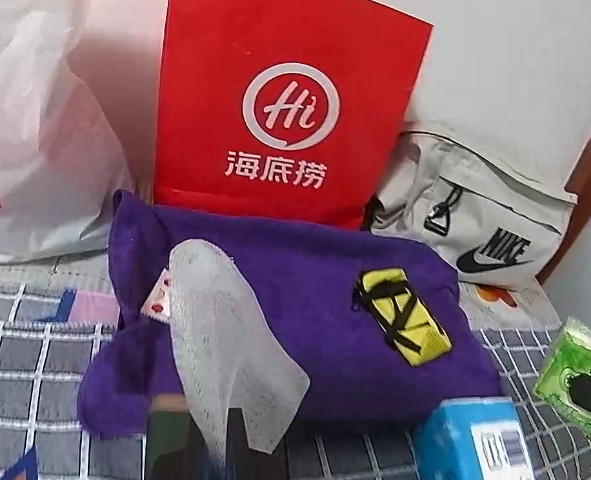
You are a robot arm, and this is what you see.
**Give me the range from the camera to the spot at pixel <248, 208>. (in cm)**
It's roughly 39.7 cm from the lens.

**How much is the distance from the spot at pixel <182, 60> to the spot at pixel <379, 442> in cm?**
I get 34.4 cm.

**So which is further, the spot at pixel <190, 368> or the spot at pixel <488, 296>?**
I think the spot at pixel <488, 296>.

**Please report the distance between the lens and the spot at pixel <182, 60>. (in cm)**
Around 29.5 cm.

